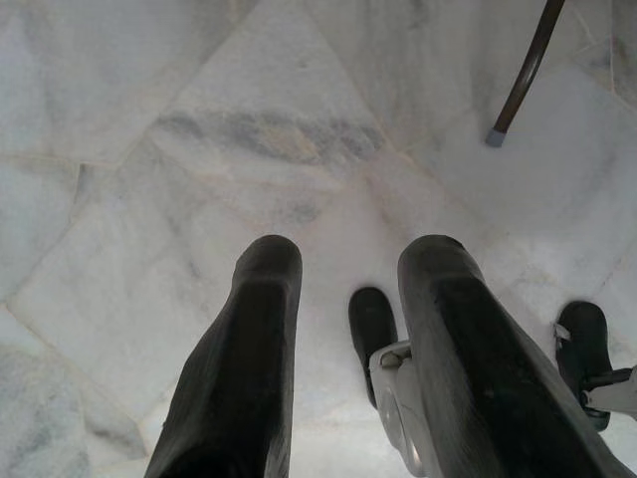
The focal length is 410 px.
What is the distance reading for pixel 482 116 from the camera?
619 millimetres

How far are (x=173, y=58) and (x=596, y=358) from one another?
2.563ft

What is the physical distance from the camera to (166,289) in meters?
0.645

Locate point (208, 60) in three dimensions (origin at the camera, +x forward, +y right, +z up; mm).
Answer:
(648, -183, 288)

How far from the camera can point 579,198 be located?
0.609 metres

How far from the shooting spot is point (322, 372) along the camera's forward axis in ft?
2.052

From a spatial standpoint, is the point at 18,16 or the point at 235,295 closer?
the point at 235,295

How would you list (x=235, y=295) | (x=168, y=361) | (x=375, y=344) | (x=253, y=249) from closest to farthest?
(x=235, y=295), (x=253, y=249), (x=375, y=344), (x=168, y=361)

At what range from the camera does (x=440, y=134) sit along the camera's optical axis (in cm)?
62.3

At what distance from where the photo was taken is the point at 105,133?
2.159 feet

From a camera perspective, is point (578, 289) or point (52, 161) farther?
point (52, 161)

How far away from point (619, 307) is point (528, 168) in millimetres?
251

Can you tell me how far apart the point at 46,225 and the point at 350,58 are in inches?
22.38

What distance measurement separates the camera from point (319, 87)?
63.6 cm

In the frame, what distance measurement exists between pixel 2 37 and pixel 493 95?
2.685 feet

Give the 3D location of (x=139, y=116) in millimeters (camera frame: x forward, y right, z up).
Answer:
(655, -297, 200)

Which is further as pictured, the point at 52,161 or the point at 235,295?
the point at 52,161

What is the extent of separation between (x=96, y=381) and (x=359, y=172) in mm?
543

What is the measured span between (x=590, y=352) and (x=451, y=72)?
458 millimetres

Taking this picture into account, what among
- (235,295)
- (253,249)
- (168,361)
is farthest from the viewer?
(168,361)

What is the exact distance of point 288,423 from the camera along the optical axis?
81 mm

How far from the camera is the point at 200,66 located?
2.129 feet

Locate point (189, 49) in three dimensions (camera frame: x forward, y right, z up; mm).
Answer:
(651, -214, 307)
